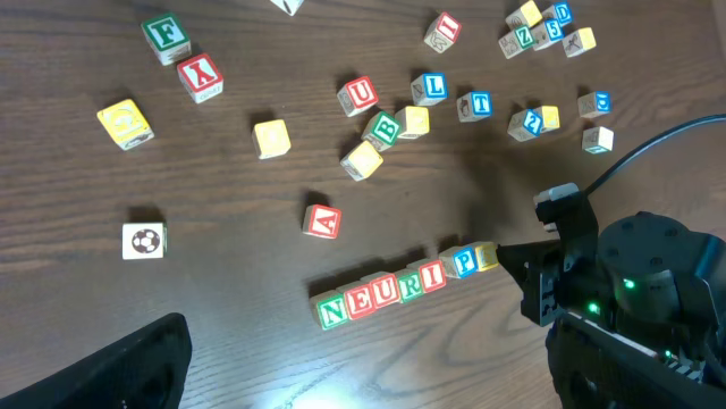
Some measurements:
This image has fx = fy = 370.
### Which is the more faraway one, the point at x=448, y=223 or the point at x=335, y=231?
the point at x=448, y=223

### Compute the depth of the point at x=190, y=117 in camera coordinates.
36.6 cm

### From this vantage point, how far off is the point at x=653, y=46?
66.0 cm

